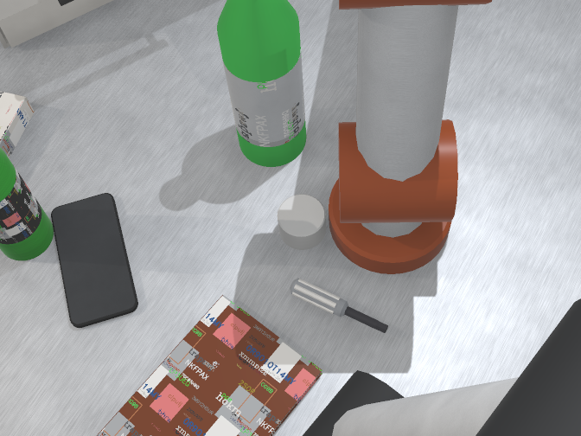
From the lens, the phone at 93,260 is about 83 cm away.
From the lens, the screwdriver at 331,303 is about 78 cm away.
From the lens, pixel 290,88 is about 78 cm away.
